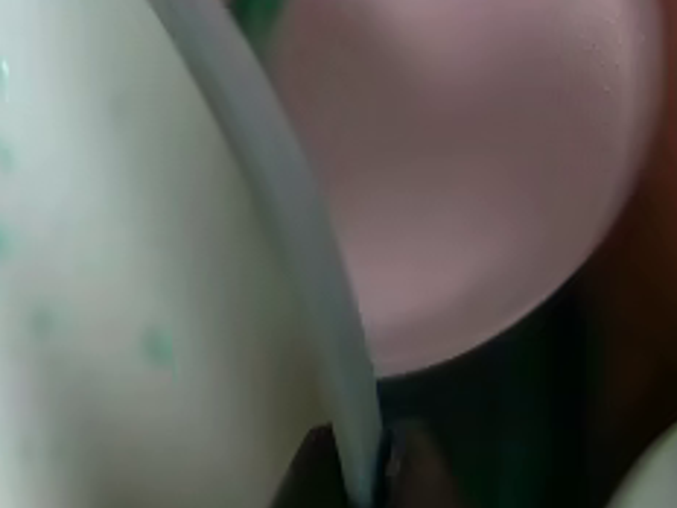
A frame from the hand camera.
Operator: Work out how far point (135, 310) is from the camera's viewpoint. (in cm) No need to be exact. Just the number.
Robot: 12
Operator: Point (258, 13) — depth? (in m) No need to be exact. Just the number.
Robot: 0.30
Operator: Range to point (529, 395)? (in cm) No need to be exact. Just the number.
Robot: 31
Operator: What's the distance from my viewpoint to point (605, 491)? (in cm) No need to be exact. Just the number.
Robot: 31
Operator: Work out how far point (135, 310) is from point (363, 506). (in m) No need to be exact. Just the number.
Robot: 0.05
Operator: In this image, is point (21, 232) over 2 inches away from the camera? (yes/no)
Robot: Yes.
